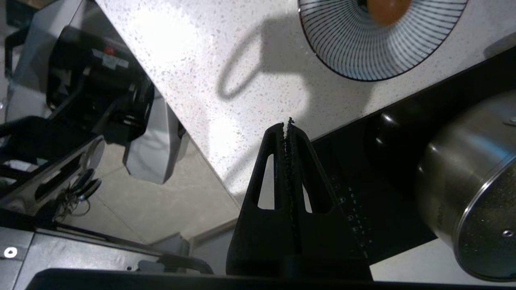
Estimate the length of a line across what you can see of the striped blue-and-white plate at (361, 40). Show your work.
True size ~ 14.8 cm
Endpoints: (307, 40), (443, 40)
Size in the image = 443 - 307 = 136 px
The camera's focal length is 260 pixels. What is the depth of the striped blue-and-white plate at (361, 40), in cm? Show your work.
Depth = focal length * true size / size in the image = 260 * 14.8 / 136 = 28.3 cm
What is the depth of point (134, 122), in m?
0.987
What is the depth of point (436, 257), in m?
0.514
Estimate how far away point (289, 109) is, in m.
0.336
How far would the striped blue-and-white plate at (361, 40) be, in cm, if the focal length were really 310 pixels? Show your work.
Depth = focal length * true size / size in the image = 310 * 14.8 / 136 = 33.7 cm
